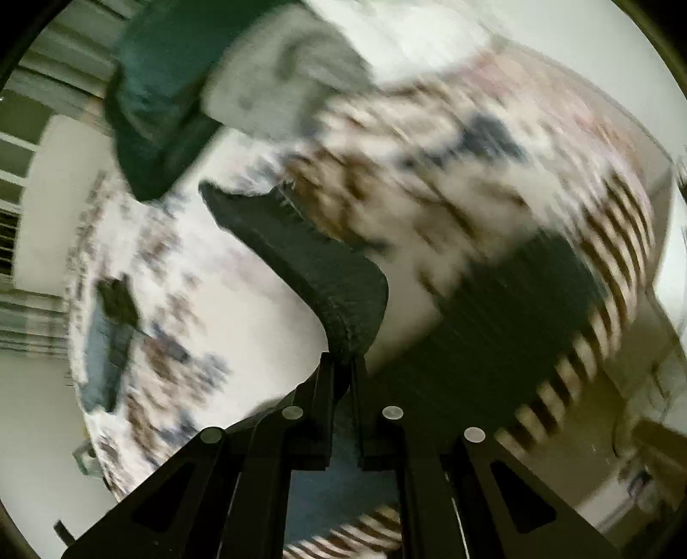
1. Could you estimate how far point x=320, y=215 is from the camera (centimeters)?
31.2 centimeters from the camera.
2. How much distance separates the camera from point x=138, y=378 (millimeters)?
Around 445 millimeters.
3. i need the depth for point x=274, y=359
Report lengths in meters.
I'd say 0.304 meters.
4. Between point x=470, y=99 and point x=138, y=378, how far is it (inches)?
About 31.5 inches apart.
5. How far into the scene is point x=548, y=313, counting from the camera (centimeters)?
19.6 centimeters or so.
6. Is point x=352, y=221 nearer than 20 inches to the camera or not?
Yes.
